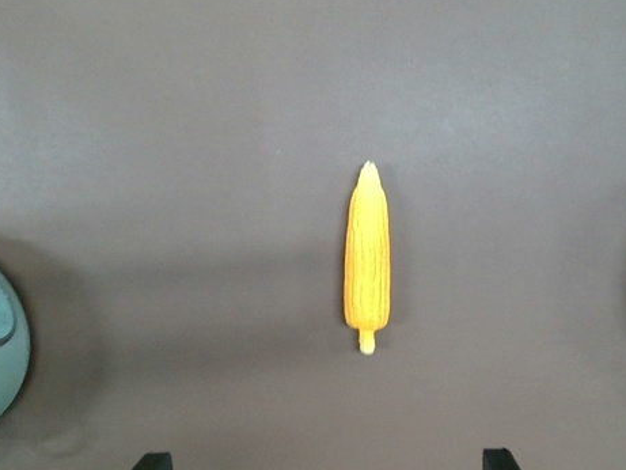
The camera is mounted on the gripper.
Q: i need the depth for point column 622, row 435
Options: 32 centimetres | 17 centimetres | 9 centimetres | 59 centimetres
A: 59 centimetres
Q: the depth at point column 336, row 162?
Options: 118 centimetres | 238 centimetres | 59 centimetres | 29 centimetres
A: 59 centimetres
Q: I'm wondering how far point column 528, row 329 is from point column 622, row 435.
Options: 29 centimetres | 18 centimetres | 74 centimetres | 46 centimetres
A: 18 centimetres
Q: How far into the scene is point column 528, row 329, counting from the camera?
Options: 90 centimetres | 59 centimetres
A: 59 centimetres
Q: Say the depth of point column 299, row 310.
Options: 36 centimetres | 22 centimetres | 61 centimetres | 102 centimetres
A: 61 centimetres
